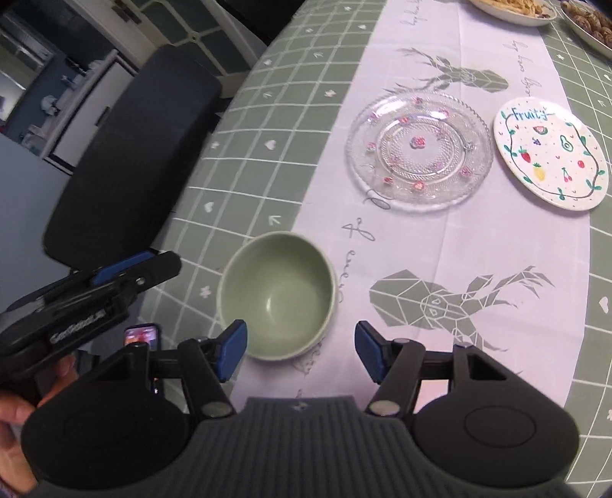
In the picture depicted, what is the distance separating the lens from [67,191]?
318mm

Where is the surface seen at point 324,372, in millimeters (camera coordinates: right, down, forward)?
(18, 96, 227)

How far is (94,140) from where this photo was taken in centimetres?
34.1

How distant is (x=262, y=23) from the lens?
0.444m

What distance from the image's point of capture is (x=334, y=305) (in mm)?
195

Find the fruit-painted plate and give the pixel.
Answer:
(551, 153)

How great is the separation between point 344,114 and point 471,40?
9.94 inches

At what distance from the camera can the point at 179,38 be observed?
46.52 inches

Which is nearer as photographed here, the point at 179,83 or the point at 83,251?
the point at 83,251

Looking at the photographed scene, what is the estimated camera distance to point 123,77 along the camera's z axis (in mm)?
1224

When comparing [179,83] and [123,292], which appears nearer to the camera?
[123,292]

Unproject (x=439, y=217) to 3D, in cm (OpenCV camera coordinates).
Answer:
(12.1, -3.6, 23.0)

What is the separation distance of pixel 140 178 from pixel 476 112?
1.597ft

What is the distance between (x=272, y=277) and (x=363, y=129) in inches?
7.33

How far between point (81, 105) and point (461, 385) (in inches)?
72.21

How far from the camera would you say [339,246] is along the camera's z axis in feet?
0.845

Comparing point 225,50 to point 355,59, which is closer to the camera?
point 355,59

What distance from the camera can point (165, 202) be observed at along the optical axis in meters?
0.454
